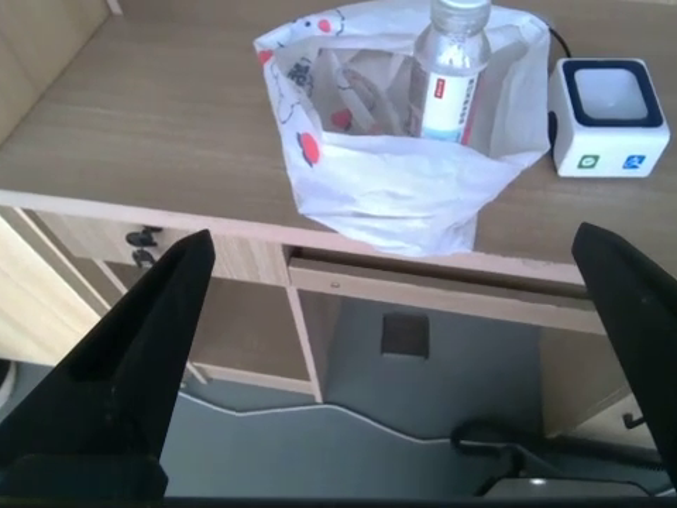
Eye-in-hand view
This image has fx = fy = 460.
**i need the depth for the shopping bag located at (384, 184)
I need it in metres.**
0.369 metres.

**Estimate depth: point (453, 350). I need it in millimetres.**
1118 millimetres.

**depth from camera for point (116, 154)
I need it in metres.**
0.502 metres.

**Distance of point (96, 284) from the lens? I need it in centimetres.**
70.7 centimetres.

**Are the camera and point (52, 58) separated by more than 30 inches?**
No.

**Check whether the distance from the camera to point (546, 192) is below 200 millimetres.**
No.

